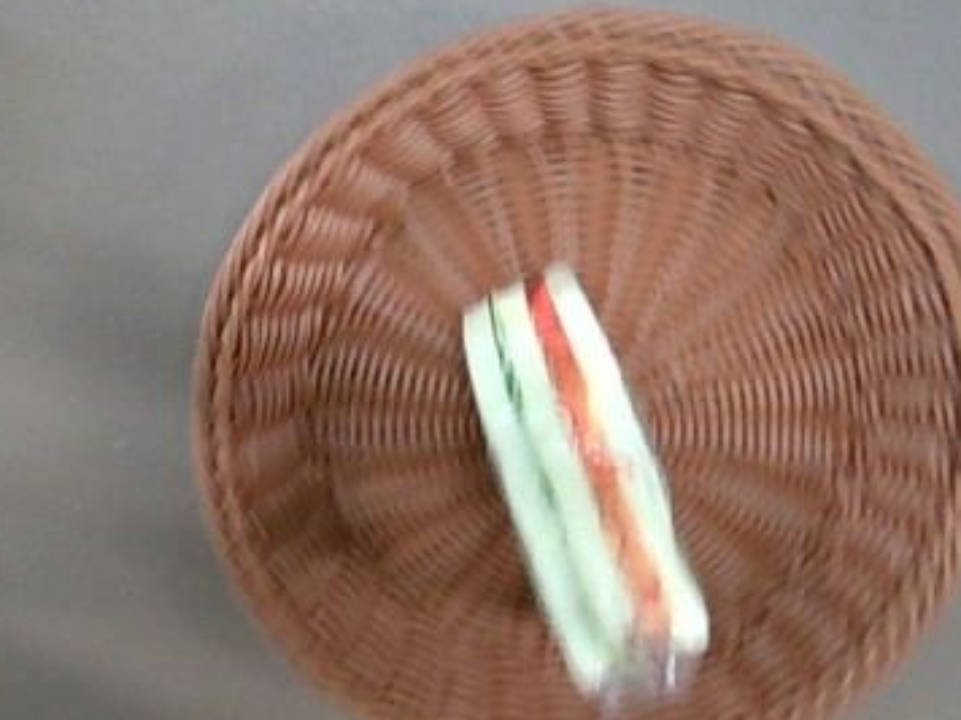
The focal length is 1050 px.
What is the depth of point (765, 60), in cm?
34.2
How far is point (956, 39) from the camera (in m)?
0.390
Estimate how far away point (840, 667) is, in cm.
40.2
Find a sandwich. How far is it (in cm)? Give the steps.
Position in the image: (587, 484)
Endpoints: (511, 516), (657, 466)
Apparent size = √((657 - 511)² + (516 - 466)²) = 154 px
Real size ≈ 5.1 cm
Distance = focal length · real size / apparent size = 1050 · 5.1 / 154 = 34.8 cm
